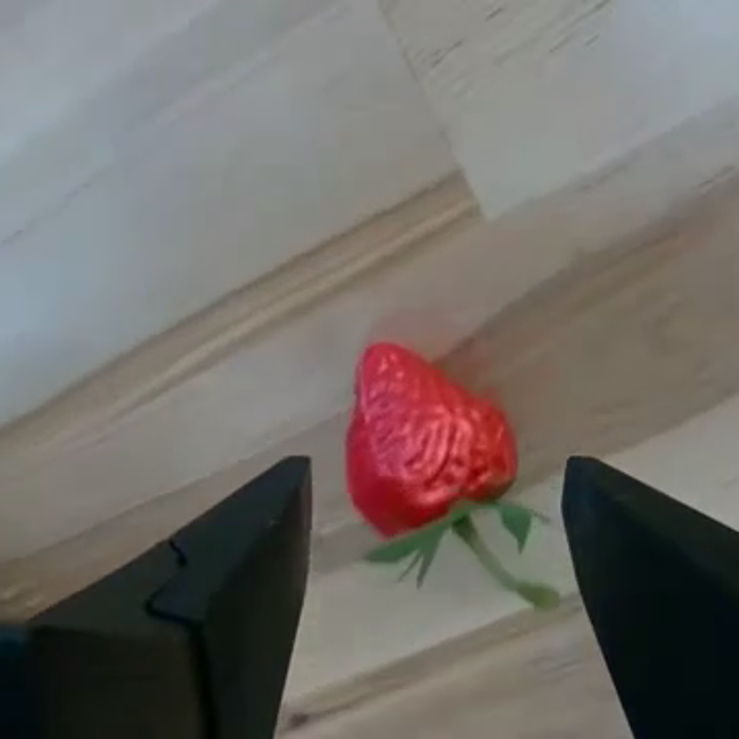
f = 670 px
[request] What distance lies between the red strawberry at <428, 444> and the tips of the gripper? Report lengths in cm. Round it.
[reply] 1 cm.
